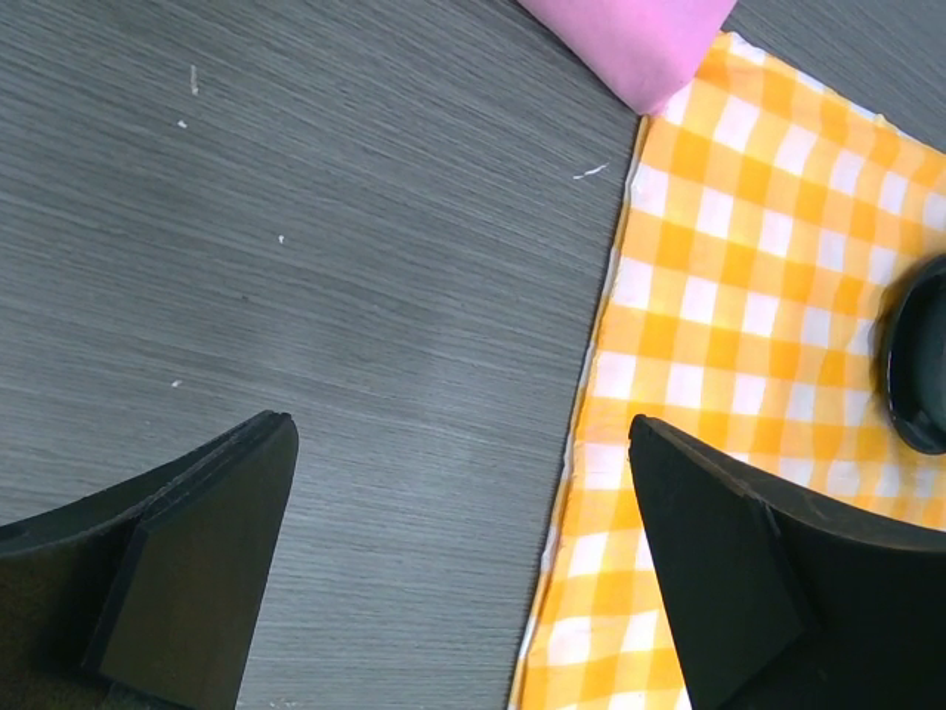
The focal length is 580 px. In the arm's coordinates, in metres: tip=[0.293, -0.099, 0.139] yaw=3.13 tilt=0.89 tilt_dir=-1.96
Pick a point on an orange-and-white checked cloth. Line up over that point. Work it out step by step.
Orange-and-white checked cloth: pixel (779, 203)
Spot straight below the gripper: (349, 380)
Error right in the picture ~ 0.260 m
Error up in the picture ~ 0.098 m
Picture right, in the arm's axes = (cos(yaw), sin(yaw)) = (cos(3.13), sin(3.13)) = (-1.000, 0.012)
Picture up, in the arm's axes = (-sin(yaw), cos(yaw)) = (-0.012, -1.000)
Move = error right * picture right + error up * picture up = 0.260 * (-1.000, 0.012) + 0.098 * (-0.012, -1.000) = (-0.261, -0.095) m
Goal = tip + move = (0.293, -0.099) + (-0.261, -0.095) = (0.032, -0.194) m
Distance to move = sqrt((-0.261)**2 + (-0.095)**2) = 0.278 m
Lined up before the move (within 0.02 m)? 0.278 >= 0.02, so no
